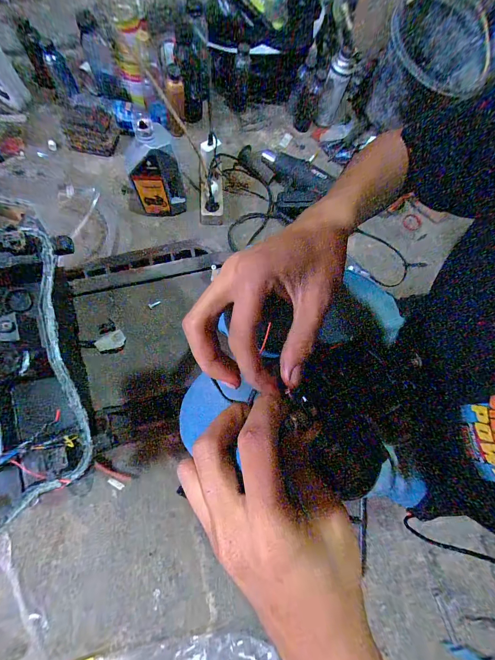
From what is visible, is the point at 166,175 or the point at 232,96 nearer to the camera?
the point at 166,175

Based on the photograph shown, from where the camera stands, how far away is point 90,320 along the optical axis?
1.239 feet

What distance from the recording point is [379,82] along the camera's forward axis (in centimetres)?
78.8

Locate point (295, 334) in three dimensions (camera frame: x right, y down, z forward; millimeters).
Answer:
(34, 3, 199)

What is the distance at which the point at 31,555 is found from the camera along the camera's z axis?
0.556m

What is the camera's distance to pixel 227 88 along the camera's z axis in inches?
31.19

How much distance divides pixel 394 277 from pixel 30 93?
3.577 ft

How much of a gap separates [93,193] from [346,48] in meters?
0.698

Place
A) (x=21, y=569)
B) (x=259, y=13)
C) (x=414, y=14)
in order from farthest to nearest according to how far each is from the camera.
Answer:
(x=259, y=13)
(x=414, y=14)
(x=21, y=569)

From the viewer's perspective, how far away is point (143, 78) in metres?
0.737

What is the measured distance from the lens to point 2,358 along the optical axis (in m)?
0.322

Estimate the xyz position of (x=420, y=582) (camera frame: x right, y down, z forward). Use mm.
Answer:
(366, 533, 603)

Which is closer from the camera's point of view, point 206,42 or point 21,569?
point 21,569

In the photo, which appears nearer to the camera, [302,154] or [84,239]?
[84,239]

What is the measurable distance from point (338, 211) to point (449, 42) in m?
0.513

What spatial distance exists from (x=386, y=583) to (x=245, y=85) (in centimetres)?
127.7

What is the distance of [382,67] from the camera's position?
76.4cm

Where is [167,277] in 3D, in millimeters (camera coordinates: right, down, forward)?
(-113, -74, 404)

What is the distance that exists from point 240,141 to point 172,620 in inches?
43.96

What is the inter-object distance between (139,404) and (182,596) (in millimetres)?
469

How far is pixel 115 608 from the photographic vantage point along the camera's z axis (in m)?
0.551

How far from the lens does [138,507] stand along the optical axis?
1.964ft

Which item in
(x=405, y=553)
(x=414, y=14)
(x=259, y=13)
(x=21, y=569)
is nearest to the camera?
(x=21, y=569)
